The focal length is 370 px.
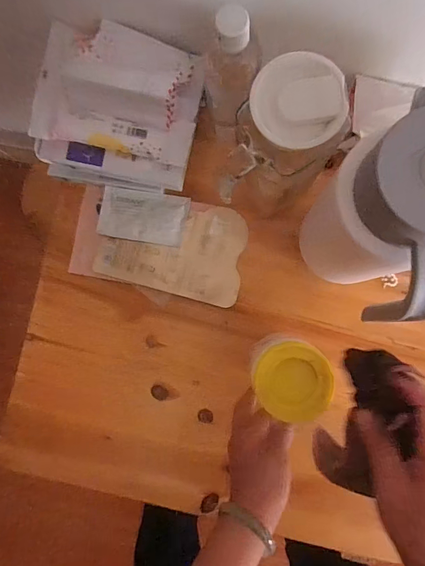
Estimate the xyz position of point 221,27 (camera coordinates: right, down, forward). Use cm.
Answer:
(0.8, -22.6, 32.8)

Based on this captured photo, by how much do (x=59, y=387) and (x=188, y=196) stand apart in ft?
1.045

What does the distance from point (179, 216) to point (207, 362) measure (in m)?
0.203

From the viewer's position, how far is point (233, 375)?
19.97 inches

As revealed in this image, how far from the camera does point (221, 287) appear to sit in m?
0.509

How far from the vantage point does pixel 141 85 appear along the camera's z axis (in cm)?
40.0

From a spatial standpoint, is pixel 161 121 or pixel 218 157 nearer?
pixel 161 121

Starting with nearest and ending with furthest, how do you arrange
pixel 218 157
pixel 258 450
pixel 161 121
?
pixel 258 450 < pixel 161 121 < pixel 218 157

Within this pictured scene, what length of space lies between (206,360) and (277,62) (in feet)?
1.175

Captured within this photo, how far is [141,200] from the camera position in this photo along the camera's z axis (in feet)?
1.677

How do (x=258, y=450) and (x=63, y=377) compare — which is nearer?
(x=258, y=450)

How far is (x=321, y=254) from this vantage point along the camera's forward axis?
0.479 m

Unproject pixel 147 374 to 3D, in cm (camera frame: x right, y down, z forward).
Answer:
(-9.0, 12.7, 51.6)

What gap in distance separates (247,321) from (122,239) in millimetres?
205

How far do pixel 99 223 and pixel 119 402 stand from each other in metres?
0.247

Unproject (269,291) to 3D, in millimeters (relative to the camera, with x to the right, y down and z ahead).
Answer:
(77, 11, 501)

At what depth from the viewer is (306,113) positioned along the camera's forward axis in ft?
1.001

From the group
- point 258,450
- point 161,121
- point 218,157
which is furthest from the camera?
point 218,157

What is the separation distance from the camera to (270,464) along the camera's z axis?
0.363 metres

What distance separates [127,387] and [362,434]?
323 mm

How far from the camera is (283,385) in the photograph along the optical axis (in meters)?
0.360

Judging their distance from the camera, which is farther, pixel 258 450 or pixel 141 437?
pixel 141 437

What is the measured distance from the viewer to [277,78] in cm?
30.5
